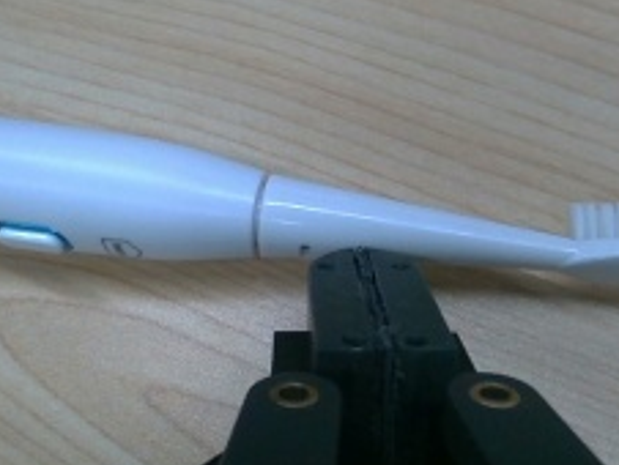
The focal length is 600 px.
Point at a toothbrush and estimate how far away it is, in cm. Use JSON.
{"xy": [50, 187], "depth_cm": 10.8}
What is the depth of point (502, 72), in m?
0.139
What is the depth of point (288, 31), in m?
0.147
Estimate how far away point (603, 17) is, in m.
0.144
